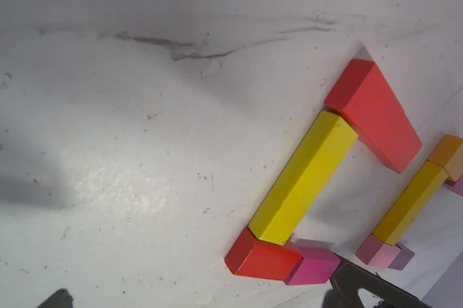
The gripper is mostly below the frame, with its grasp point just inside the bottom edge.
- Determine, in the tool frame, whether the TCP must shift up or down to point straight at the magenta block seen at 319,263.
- Down.
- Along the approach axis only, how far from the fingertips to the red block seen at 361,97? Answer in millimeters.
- 87 mm.
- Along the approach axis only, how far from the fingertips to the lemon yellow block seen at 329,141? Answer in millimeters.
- 81 mm.
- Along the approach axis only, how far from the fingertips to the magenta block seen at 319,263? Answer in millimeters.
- 97 mm.
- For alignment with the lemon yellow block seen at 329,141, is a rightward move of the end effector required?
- Yep.
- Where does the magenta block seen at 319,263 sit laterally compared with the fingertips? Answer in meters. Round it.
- 0.10 m right.
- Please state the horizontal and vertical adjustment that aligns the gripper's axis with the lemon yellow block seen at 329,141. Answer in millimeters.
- 79 mm right / 29 mm up.
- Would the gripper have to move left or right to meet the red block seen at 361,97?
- Right.
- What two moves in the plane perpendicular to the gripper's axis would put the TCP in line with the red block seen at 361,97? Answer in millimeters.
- 96 mm right / 53 mm up.
